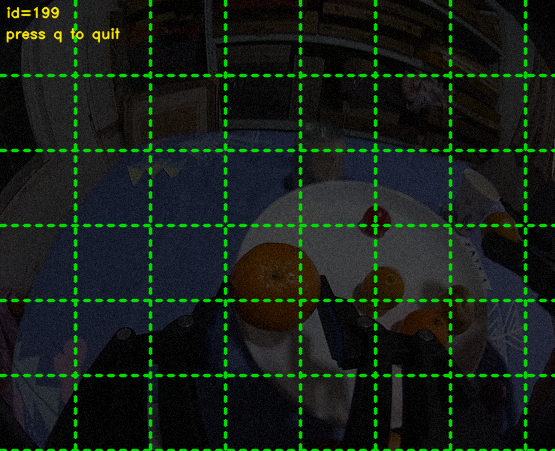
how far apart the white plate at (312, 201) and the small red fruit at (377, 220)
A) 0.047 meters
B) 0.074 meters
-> B)
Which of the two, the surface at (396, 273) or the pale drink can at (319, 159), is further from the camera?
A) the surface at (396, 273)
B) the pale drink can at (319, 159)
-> B)
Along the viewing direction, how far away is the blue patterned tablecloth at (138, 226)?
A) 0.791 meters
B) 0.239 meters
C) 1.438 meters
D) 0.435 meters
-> B)
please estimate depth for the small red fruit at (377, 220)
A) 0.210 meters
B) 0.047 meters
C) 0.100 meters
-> A)
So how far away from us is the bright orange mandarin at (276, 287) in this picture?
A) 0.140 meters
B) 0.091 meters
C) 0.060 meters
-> B)
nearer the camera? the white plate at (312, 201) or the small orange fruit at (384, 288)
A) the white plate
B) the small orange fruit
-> B)
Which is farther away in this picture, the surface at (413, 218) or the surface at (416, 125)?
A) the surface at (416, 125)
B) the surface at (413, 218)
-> A)
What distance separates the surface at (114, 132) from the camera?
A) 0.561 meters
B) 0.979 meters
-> B)
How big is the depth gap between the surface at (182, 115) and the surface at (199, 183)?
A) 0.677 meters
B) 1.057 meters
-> A)
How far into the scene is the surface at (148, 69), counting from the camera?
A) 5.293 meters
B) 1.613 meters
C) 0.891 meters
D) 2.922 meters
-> C)
